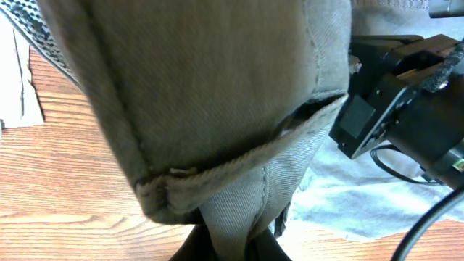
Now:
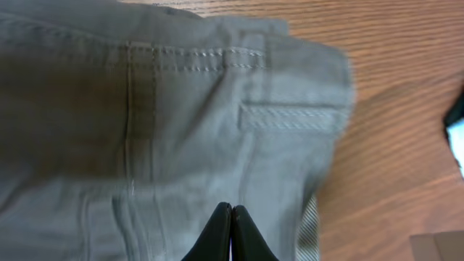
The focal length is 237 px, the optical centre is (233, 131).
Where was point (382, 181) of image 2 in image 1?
out of view
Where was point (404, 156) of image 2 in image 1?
out of view
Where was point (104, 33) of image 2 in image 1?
out of view
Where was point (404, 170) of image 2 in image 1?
out of view
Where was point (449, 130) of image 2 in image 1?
out of view
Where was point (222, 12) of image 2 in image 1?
out of view
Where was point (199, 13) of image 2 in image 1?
out of view
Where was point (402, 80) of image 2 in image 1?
out of view
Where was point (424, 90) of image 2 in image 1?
out of view
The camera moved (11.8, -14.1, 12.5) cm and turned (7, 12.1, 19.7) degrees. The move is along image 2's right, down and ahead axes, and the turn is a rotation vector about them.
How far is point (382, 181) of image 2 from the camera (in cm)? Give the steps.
Same point in image 1: out of view, so can't triangulate
Estimated depth ≈ 23.8 cm
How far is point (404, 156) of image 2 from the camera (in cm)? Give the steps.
Same point in image 1: out of view, so can't triangulate
Estimated depth ≈ 24.2 cm
